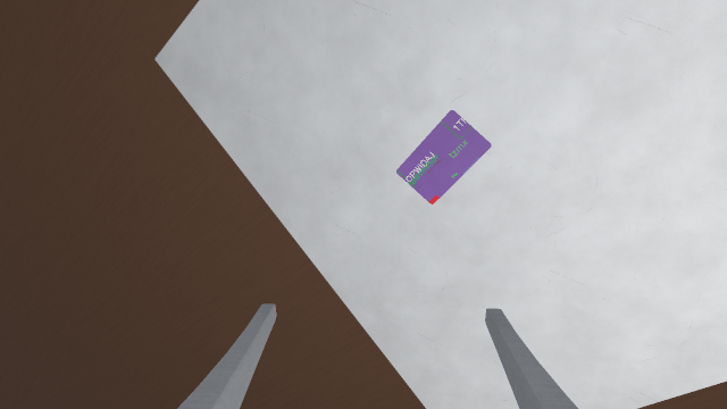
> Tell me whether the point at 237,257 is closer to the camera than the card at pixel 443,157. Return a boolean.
false
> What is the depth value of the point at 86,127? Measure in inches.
roughly 65.8 inches
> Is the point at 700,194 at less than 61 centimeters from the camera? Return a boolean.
true
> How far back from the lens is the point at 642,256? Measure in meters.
roughly 0.338 meters
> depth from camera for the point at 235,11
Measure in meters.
roughly 0.378 meters
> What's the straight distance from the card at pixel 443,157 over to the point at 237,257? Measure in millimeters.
roughly 1477 millimeters
